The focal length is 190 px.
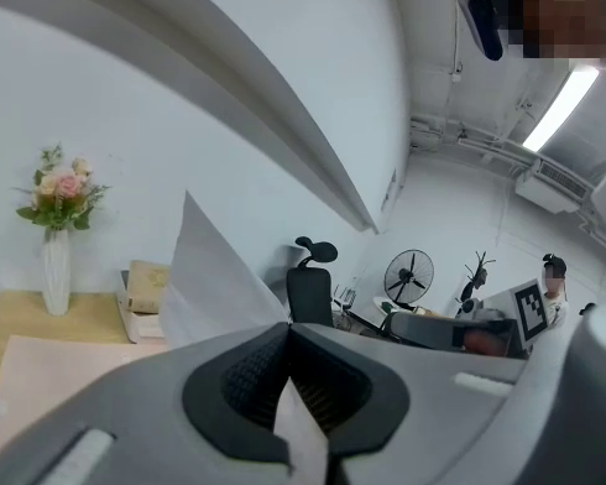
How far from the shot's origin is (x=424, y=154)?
2.99m

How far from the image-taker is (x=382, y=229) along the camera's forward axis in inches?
119.24

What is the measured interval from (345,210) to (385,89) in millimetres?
1063

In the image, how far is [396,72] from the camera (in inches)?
47.00

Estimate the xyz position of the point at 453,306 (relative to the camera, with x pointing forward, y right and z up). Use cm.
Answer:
(240.9, 230.6, -98.8)

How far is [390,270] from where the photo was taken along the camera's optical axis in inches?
100.03

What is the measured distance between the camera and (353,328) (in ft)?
8.79

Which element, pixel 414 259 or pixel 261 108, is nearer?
pixel 261 108

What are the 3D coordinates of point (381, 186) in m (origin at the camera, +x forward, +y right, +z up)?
(1.906, 0.856, 0.602)

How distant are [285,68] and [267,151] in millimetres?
332

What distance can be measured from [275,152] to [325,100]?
0.29 m

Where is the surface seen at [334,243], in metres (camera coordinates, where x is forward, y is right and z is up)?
(1.797, 0.305, -0.007)

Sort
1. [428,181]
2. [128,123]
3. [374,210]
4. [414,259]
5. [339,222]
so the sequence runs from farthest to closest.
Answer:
1. [428,181]
2. [414,259]
3. [374,210]
4. [339,222]
5. [128,123]

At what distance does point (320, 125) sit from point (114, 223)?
2.467ft

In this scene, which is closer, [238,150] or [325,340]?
[325,340]

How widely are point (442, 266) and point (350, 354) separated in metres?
3.34

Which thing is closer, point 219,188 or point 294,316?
point 219,188

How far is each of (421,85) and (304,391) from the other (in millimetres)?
2968

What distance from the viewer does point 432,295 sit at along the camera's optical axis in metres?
2.57

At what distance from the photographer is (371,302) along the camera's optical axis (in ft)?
9.50

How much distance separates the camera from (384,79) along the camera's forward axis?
3.317 feet

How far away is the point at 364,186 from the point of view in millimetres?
1373

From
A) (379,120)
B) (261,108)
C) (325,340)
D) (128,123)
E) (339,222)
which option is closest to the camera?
(325,340)
